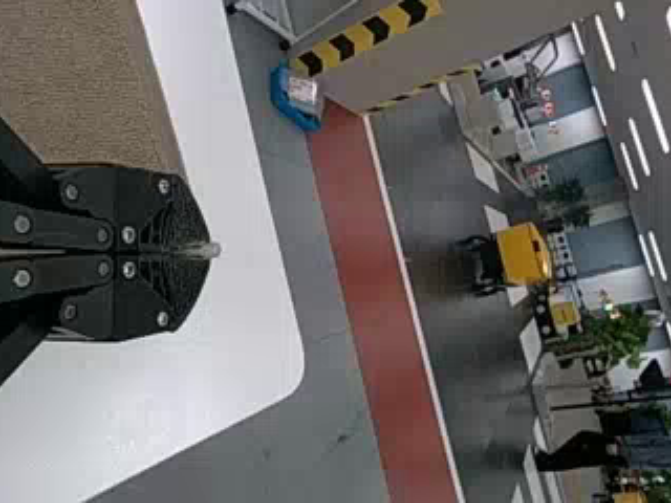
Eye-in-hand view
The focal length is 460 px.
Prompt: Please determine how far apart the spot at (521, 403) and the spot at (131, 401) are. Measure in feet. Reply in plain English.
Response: About 18.2 feet.

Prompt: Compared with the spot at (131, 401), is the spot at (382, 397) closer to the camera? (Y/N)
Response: N

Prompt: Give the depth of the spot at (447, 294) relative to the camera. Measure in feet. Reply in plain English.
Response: It's roughly 12.3 feet from the lens.

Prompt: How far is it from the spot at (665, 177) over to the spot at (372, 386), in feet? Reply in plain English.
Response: It comes to 25.7 feet.

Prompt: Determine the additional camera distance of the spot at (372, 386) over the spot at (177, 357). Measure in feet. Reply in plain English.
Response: It's 6.2 feet farther away.

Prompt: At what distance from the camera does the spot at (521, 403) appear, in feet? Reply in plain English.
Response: 16.6 feet from the camera.

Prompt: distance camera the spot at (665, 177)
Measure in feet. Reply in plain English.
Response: 24.4 feet, roughly.

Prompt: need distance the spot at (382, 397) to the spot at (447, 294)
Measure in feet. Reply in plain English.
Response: It's about 5.5 feet.

